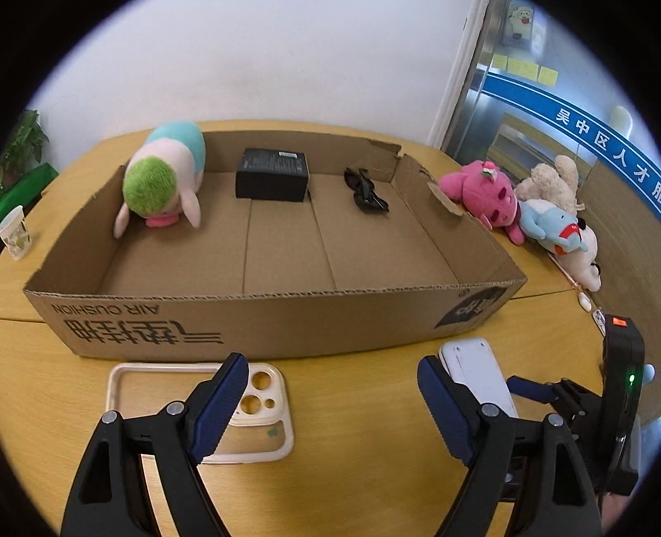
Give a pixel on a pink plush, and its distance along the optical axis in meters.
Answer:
[488,193], 0.404 meters

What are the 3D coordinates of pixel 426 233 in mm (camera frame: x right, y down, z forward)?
(142, -79, 360)

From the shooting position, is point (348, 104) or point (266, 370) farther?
point (348, 104)

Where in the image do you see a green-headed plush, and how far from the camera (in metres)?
(165,181), 0.195 metres

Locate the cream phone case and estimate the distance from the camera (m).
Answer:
[264,408], 0.155 m

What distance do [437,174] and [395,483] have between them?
0.70 metres

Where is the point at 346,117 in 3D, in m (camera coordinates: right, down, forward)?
(0.053, -0.602, 0.767)

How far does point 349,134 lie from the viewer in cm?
71.6

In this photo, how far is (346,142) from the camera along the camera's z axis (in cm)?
39.4

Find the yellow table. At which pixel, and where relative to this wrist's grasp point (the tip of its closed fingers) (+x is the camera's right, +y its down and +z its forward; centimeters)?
(351, 454), offset (1.4, 8.7, 2.4)

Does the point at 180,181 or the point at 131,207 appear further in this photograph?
the point at 180,181

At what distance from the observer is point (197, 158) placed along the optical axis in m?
0.26

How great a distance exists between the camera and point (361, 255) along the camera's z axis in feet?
0.95

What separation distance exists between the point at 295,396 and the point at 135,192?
0.24 metres

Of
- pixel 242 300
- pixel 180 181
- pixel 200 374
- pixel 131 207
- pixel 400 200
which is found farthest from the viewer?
pixel 400 200

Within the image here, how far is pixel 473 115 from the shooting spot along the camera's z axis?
0.75 meters

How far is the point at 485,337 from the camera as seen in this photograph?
0.25 metres

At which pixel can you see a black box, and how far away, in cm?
(272,174), 30.8 cm

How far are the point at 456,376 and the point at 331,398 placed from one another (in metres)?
0.11

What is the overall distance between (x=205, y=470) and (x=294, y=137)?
1.460ft

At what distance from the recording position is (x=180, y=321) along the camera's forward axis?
0.419ft

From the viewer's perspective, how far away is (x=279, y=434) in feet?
0.49
